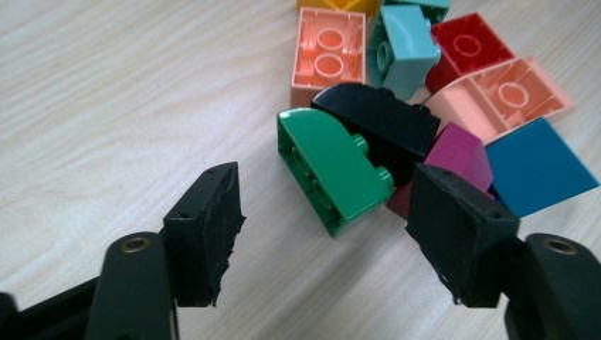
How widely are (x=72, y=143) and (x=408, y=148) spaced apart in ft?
0.487

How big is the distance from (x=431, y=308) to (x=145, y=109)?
0.513ft

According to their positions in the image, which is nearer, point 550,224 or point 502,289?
point 502,289

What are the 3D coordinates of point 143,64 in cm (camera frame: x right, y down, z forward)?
(-8.3, -5.6, 16.1)

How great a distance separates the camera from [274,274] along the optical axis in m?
0.124

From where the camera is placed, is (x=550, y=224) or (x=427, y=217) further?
(x=550, y=224)

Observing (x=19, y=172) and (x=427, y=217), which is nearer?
(x=427, y=217)

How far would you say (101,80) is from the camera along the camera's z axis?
0.513 feet

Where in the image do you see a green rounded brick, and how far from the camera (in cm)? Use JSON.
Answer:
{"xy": [329, 166], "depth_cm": 10.9}

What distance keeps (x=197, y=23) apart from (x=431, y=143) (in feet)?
0.470

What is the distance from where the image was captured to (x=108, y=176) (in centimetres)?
13.7

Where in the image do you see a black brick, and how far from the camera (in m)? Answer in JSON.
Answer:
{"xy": [380, 118], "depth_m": 0.118}

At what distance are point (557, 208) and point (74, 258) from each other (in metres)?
0.210

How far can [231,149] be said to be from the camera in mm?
144

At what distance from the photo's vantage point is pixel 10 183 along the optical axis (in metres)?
0.133

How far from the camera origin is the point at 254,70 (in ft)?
0.534

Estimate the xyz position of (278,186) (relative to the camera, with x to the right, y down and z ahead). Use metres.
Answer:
(-0.010, 0.007, 0.138)

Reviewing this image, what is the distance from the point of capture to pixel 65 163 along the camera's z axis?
138 millimetres

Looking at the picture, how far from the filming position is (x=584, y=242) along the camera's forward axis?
134 mm
